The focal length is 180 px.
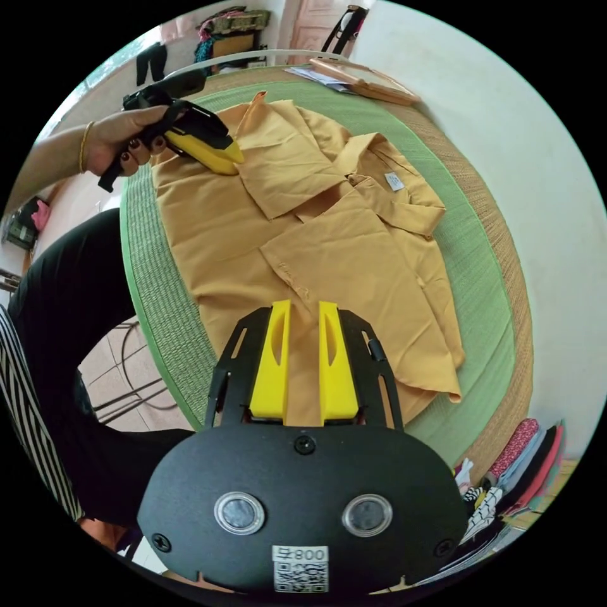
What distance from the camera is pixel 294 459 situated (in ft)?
0.135

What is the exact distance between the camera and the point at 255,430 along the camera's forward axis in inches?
1.89
